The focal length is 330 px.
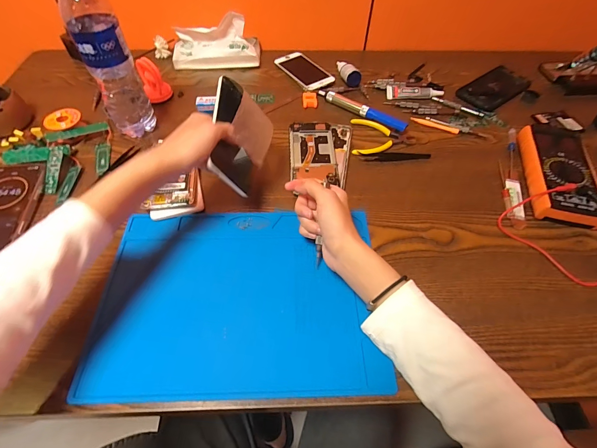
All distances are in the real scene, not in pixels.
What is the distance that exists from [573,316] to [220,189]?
0.478 metres

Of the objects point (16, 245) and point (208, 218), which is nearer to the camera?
point (16, 245)

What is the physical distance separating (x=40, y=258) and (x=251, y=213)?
0.243 metres

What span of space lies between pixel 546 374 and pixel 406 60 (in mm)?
637

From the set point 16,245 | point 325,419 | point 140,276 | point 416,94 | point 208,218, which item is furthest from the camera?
point 416,94

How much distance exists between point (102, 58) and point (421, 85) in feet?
1.771

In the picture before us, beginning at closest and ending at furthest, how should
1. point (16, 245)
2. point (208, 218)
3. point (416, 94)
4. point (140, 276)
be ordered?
point (16, 245)
point (140, 276)
point (208, 218)
point (416, 94)

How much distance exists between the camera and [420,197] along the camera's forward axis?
18.91 inches

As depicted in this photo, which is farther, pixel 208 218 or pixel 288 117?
pixel 288 117

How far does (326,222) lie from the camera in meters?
0.348

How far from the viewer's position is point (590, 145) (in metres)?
0.581

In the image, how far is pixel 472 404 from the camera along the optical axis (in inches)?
10.91

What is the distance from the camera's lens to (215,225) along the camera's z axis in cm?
44.1

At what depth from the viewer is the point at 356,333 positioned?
35.6 cm

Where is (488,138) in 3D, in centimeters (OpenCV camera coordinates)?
(32.6, -14.6, 55.8)

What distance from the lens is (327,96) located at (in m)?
0.602

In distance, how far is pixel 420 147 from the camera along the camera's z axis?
0.542 m

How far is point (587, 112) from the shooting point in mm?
600

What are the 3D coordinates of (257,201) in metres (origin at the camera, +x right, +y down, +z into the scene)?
(-0.060, -0.033, 0.476)

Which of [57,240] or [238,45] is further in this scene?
[238,45]

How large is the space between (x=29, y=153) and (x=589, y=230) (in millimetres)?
823

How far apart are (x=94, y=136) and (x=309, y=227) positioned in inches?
16.40

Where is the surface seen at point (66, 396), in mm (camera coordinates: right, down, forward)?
(-226, 168, 317)
